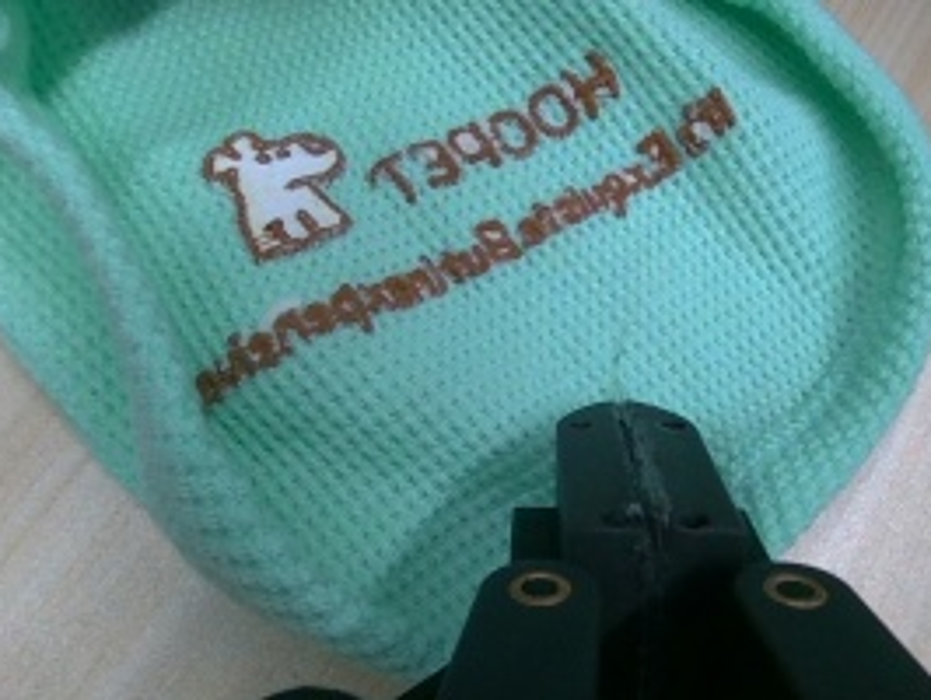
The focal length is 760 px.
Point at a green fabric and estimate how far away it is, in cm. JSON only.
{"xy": [512, 264], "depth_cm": 10.2}
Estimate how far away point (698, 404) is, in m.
0.100
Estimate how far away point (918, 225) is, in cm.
10.9
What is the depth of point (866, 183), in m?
0.115
